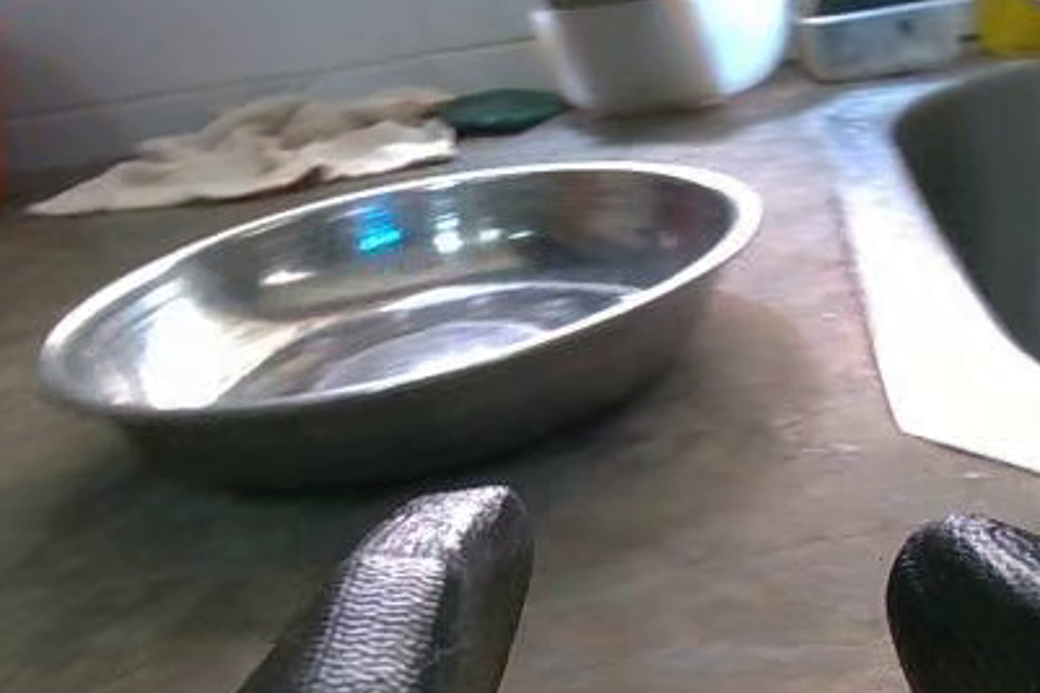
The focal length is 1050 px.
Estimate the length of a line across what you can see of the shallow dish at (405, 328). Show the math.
Real size ~ 13.6 cm
Edge pixels: (67, 404), (738, 254)
Size in pixels = sqrt((738 - 67)**2 + (404 - 254)**2) = 688 px
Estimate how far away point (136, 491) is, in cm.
23.3
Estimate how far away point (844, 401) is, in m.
0.22
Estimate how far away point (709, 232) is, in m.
0.26
